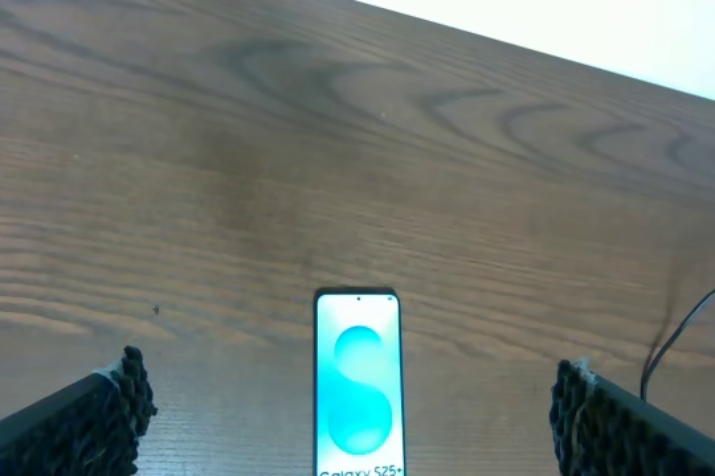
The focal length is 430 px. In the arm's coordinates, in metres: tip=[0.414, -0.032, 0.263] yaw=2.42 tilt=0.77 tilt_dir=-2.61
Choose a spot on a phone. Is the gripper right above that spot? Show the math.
Phone: at (359, 396)
Going straight down, the gripper lands at: (257, 363)
Gap right in the image ≈ 0.083 m
Gap up in the image ≈ -0.025 m
Image right, in the arm's axes = (cos(yaw), sin(yaw)) = (cos(2.42), sin(2.42)) = (-0.751, 0.661)
Image up, in the arm's axes = (-sin(yaw), cos(yaw)) = (-0.661, -0.751)
Move = gap right · image right + gap up · image up = 0.083 · (-0.751, 0.661) + (-0.025) · (-0.661, -0.751) = (-0.046, 0.074) m
Target = tip + move = (0.414, -0.032) + (-0.046, 0.074) = (0.368, 0.042) m
Distance to move = √((-0.046)² + 0.074²) = 0.087 m
Lined up (within 0.02 m)? 0.087 ≥ 0.02, so no
